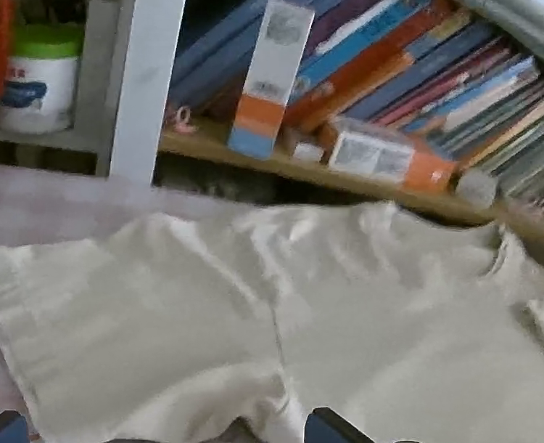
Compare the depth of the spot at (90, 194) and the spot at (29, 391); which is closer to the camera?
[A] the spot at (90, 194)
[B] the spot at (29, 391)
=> [B] the spot at (29, 391)
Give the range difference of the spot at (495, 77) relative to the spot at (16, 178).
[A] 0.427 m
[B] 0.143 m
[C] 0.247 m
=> [B] 0.143 m
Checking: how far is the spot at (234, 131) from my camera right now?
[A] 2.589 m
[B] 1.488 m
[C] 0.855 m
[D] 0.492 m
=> [D] 0.492 m
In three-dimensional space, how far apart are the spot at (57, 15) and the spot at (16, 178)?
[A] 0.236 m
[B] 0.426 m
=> [A] 0.236 m
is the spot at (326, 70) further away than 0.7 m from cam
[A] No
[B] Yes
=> [A] No
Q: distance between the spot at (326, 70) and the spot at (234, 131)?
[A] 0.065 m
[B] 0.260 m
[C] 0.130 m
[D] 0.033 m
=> [C] 0.130 m
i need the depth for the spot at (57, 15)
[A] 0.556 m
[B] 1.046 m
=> [A] 0.556 m
